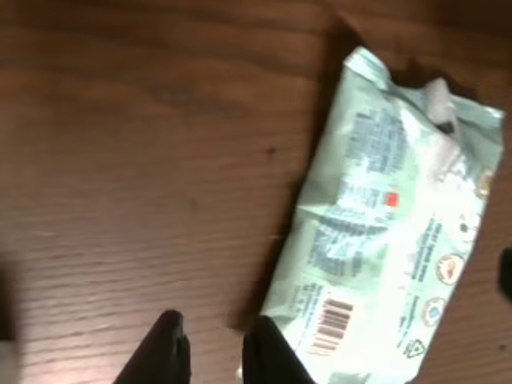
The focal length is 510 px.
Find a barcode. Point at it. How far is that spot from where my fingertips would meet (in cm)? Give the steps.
Where the fingertips would meet: pixel (214, 342), depth ≈ 9.5 cm
Barcode: pixel (334, 312), depth ≈ 19.3 cm
Ahead = object depth - fingertip depth = 19.3 - 9.5 = 9.8 cm
Right of the fingertips ≈ 4.5 cm
Down from the fingertips ≈ 2.3 cm
Distance = √(ahead² + right² + down²) = √(9.8² + 4.5² + 2.3²) = 11.0 cm
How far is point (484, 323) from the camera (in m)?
0.244
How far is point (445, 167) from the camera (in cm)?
19.8
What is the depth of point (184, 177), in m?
0.198
